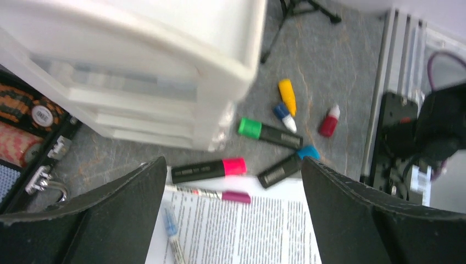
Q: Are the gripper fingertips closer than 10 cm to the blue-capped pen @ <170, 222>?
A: no
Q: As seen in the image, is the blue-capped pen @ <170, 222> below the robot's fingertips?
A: Yes.
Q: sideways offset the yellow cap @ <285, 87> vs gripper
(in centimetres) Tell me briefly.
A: Roughly 8.4 cm right for the yellow cap @ <285, 87>.
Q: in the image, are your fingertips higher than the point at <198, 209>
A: Yes.
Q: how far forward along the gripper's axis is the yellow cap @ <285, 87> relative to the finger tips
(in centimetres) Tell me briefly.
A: 22.7 cm or so.
